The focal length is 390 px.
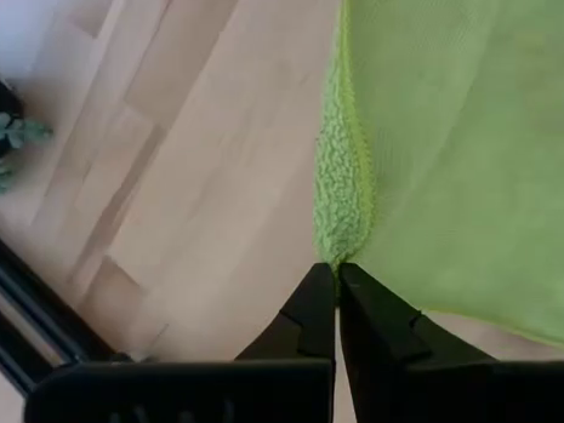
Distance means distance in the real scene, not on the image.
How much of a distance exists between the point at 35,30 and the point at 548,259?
1.290ft

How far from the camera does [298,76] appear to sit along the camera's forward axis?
0.800ft

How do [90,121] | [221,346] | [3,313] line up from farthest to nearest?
[3,313] > [90,121] > [221,346]

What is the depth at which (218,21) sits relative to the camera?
26.2cm

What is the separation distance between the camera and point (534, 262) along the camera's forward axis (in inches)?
7.66

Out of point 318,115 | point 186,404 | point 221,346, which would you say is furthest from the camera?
point 221,346

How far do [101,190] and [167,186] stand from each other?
61mm

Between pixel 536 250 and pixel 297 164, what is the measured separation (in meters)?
0.140

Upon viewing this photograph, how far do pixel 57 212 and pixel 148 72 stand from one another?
0.137 m

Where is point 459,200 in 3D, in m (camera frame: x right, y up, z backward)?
(0.094, 0.006, -0.204)

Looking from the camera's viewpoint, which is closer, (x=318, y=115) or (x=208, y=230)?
(x=318, y=115)

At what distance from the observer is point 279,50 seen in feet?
0.813

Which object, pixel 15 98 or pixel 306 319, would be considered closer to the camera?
pixel 306 319

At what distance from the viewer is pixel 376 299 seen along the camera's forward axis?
80 mm

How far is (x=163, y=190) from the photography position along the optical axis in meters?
0.283

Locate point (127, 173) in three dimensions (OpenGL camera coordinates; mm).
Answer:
(-113, 28, -293)

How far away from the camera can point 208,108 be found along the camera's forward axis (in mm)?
268

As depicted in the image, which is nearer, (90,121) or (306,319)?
(306,319)

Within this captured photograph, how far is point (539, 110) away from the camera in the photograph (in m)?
0.190

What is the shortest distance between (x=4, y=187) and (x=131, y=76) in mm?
148

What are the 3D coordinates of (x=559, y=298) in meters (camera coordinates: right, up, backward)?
(0.140, -0.044, -0.191)

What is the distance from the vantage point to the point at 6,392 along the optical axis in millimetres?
343

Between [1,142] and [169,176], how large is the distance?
0.432 ft
